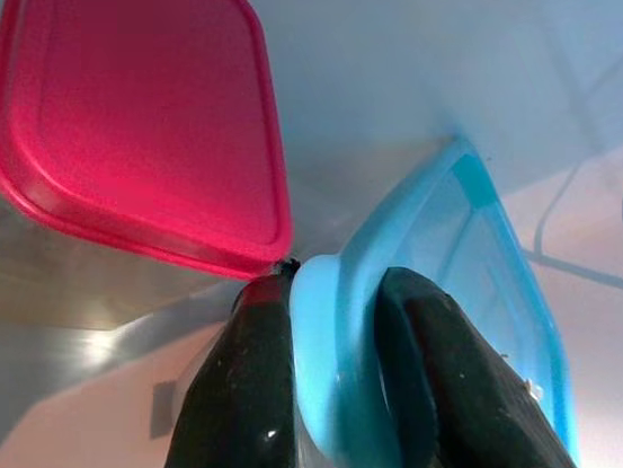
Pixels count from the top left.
[request] Is the surface at x=269, y=268 less than 0.073 metres from the camera?
[reply] no
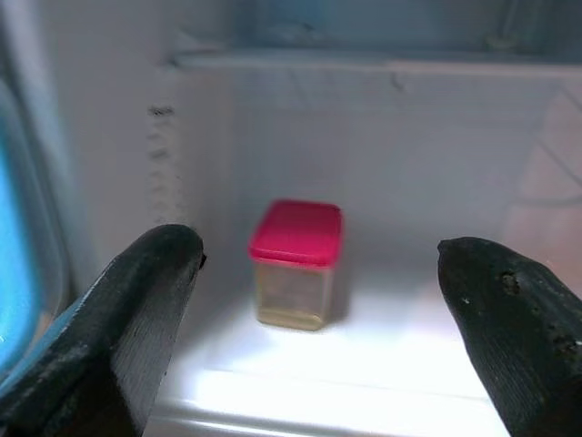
[request] Is the surface at x=40, y=51 less than 0.3 metres from the camera?
[reply] yes
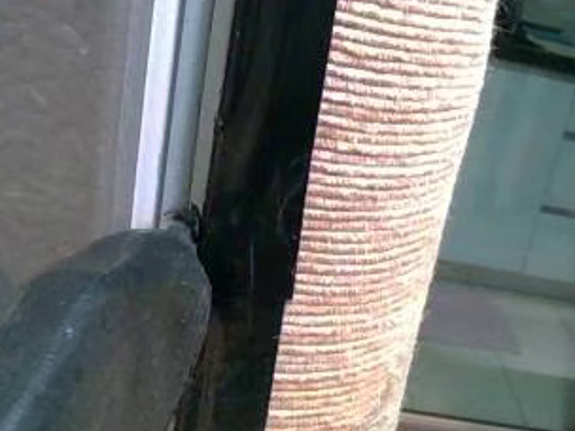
[request] Is the black edge strip at x=282, y=110 less than 0.037 metres from the camera?
[reply] no
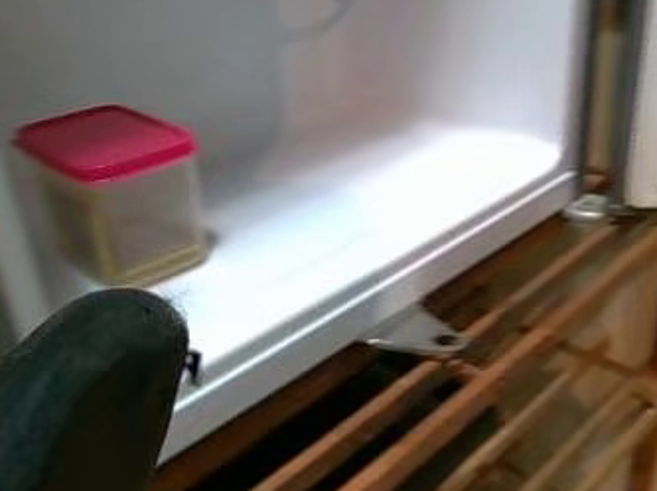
[request] Is the surface at x=395, y=395 less than 0.5 metres from the camera?
[reply] yes
